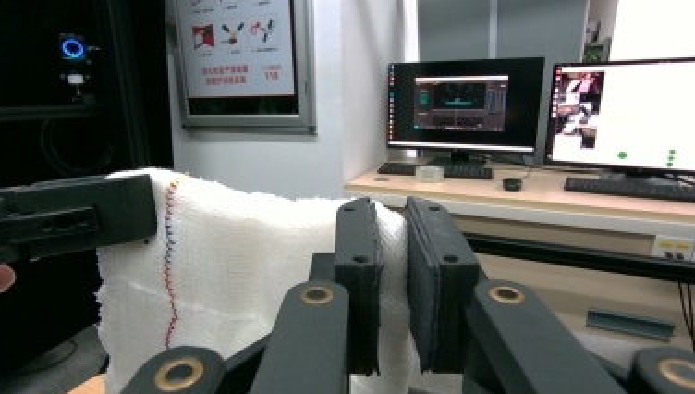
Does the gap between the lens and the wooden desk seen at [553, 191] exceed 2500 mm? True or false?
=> False.
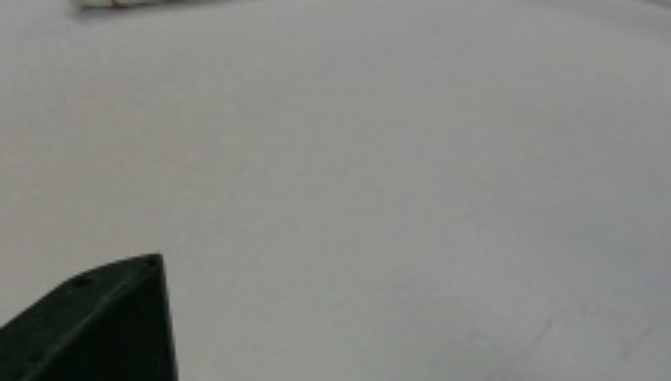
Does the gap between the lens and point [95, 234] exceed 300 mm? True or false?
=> False.
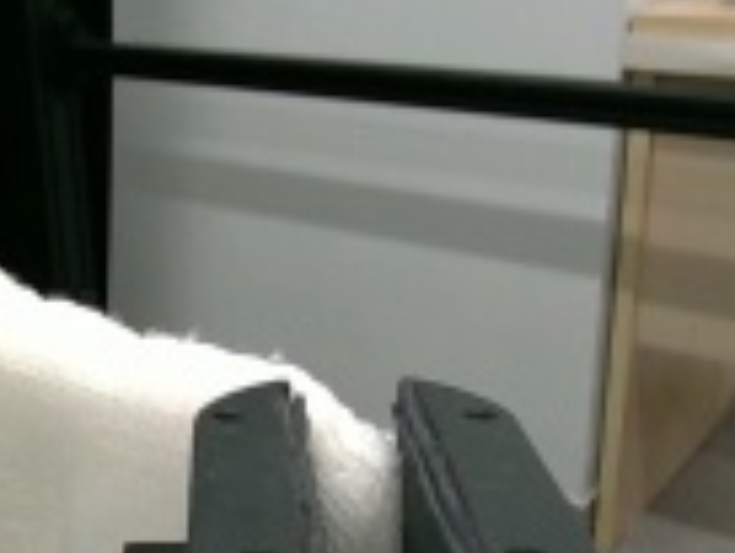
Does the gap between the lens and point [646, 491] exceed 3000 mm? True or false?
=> False.
